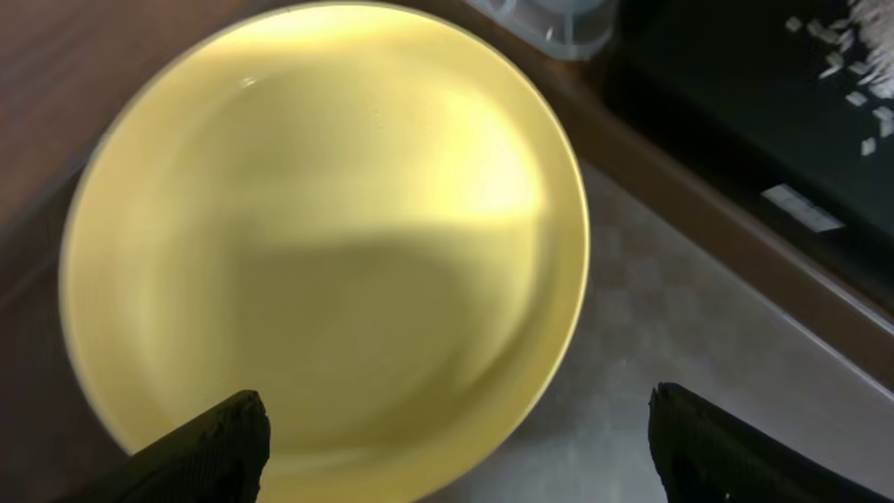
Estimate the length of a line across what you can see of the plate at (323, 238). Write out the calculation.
Actual size ≈ 18.6 cm
Edge pixels: (62, 252), (590, 252)
Apparent size = 590 - 62 = 528 px
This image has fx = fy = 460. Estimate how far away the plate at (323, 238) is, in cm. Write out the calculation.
Distance = focal length · actual size / apparent size = 460 · 18.6 / 528 = 16.2 cm
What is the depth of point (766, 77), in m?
0.185
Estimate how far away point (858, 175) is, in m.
0.173
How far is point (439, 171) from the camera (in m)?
0.180
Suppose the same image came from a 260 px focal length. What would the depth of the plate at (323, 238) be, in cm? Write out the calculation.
Distance = focal length · actual size / apparent size = 260 · 18.6 / 528 = 9.2 cm
